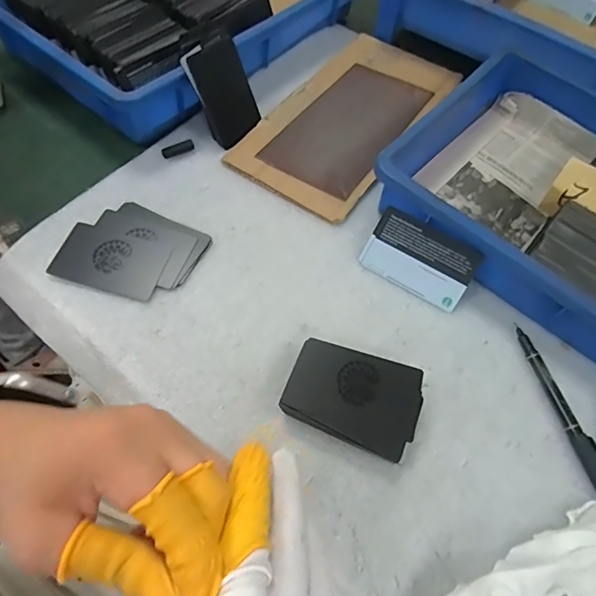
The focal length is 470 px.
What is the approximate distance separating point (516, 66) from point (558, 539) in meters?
0.434

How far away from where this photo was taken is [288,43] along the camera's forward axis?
1.699 ft

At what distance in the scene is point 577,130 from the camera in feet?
1.563

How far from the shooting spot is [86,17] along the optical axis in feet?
1.470

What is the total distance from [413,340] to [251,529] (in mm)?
222

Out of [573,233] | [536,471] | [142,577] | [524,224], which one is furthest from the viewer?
[524,224]

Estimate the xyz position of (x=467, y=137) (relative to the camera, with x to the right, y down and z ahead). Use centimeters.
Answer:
(17.6, -16.6, 48.2)

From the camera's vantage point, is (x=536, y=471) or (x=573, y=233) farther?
(x=573, y=233)

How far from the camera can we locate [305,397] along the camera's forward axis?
315 mm

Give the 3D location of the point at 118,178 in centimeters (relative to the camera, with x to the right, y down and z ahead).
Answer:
(-16.2, -10.8, 42.0)

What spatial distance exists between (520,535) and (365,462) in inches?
4.23

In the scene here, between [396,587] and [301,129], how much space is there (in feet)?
1.291

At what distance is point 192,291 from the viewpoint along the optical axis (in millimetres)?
374

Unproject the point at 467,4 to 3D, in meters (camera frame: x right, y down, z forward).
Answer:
(0.174, -0.302, 0.478)

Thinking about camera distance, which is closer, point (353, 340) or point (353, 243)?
point (353, 340)

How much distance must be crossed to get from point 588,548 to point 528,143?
1.238 feet

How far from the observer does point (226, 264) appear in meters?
0.390

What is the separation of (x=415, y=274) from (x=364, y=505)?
0.186m

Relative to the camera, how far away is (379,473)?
0.318 metres

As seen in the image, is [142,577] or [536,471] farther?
[536,471]

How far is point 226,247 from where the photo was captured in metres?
0.398

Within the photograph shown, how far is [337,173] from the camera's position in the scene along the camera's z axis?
438mm

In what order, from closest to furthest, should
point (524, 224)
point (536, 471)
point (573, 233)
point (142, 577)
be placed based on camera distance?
point (142, 577)
point (536, 471)
point (573, 233)
point (524, 224)
